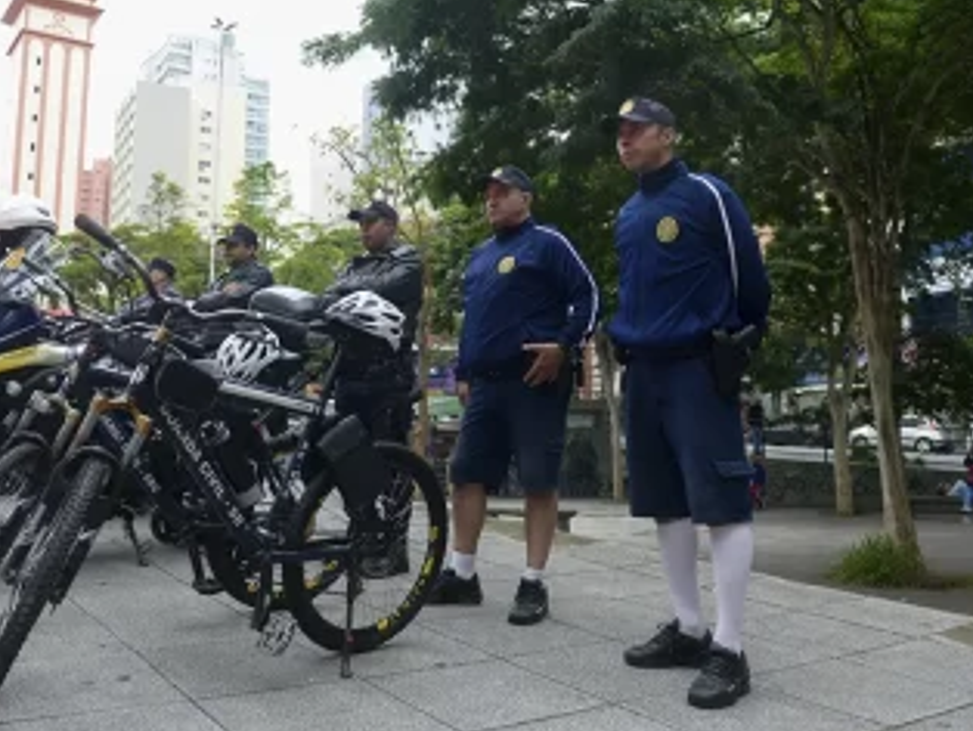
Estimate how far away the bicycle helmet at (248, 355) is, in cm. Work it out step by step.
Edge pixels: (214, 355), (282, 355)
Physical span ≈ 29.2 cm
Span in the image = 282 − 214 = 68 px
Focal length ≈ 970 px
Depth = focal length × physical span ÷ span in the image = 970 × 29.2 ÷ 68 = 416.5 cm
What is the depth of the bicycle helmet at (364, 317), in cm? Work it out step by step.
Edge pixels: (325, 306), (402, 338)
Physical span ≈ 31.4 cm
Span in the image = √((402 − 325)² + (338 − 306)²) = 83 px
Depth = focal length × physical span ÷ span in the image = 970 × 31.4 ÷ 83 = 367.0 cm
